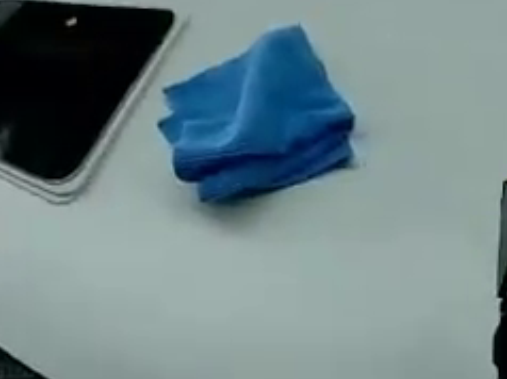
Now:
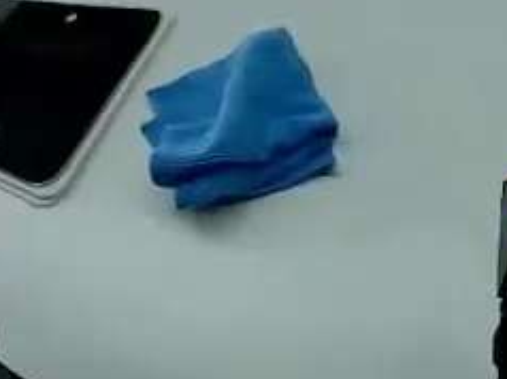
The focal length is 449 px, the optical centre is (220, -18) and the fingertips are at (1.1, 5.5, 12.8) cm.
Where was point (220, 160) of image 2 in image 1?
[243, 153]
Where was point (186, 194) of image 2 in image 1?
[209, 187]
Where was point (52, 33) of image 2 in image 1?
[53, 35]
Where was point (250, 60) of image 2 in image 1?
[266, 58]
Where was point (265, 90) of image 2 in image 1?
[282, 86]
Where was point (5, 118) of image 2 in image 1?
[17, 117]
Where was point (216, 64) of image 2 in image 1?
[231, 63]
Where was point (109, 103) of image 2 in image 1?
[125, 100]
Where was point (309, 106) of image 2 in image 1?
[325, 101]
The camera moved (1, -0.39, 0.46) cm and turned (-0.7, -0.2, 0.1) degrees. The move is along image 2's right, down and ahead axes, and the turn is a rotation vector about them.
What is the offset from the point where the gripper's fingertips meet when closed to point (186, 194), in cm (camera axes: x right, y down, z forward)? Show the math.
In image 1: (209, 187)
Lens distortion: too large to triangulate
Estimated depth ≈ 18.2 cm
Right of the camera ≈ -1.5 cm
Down from the camera ≈ 9.4 cm
Offset = (right, down, depth) − fingertips = (-1.5, 9.4, 18.2) − (1.1, 5.5, 12.8) = (-2.6, 3.9, 5.4) cm
Is that point where the fingertips would close? no
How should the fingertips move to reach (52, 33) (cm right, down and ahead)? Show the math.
In image 1: (53, 35)
Lens distortion: too large to triangulate
Estimated depth ≈ 33.9 cm
Right of the camera ≈ -13.5 cm
Down from the camera ≈ 4.0 cm
Offset = (right, down, depth) − fingertips = (-13.5, 4.0, 33.9) − (1.1, 5.5, 12.8) = (-14.6, -1.5, 21.1) cm
Is that point where the fingertips would close? no
